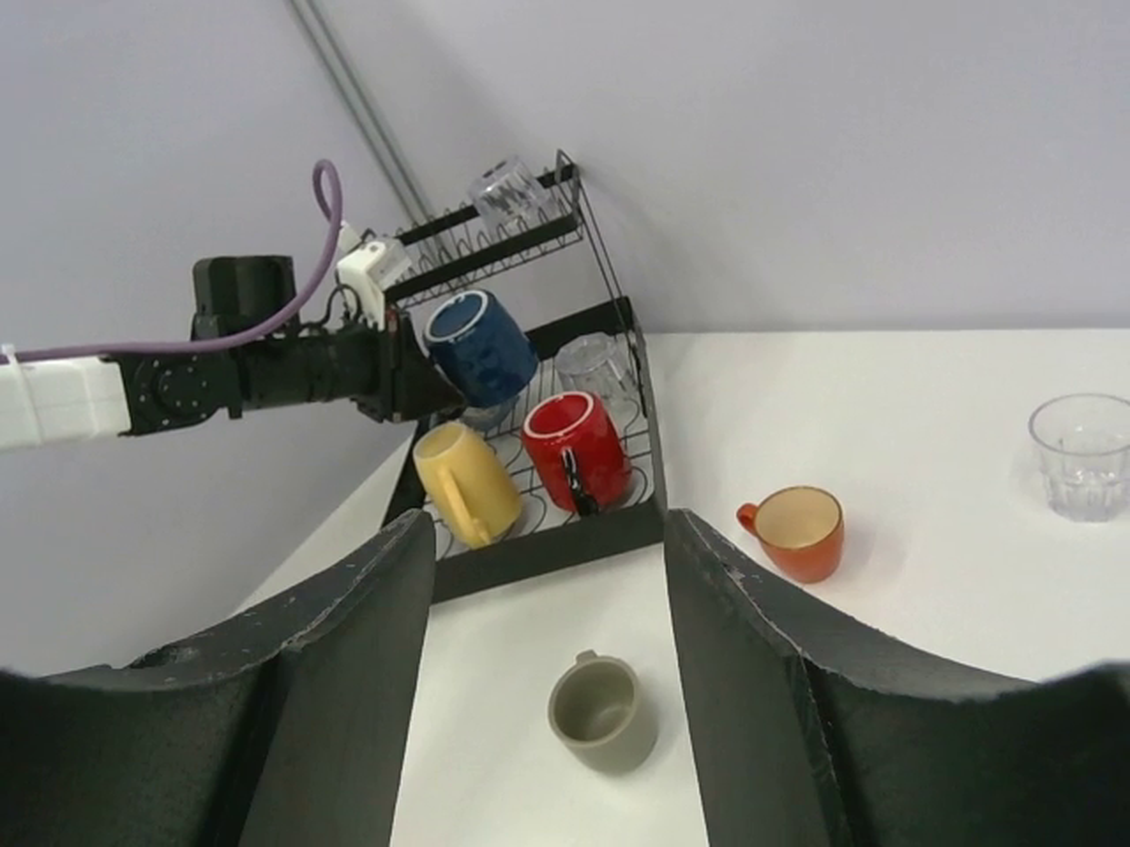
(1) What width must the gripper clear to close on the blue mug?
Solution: 11.1 cm.
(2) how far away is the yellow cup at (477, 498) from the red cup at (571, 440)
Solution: 11.4 cm.
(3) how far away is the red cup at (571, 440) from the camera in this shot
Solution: 61.6 cm.
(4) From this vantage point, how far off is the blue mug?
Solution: 63.1 cm.
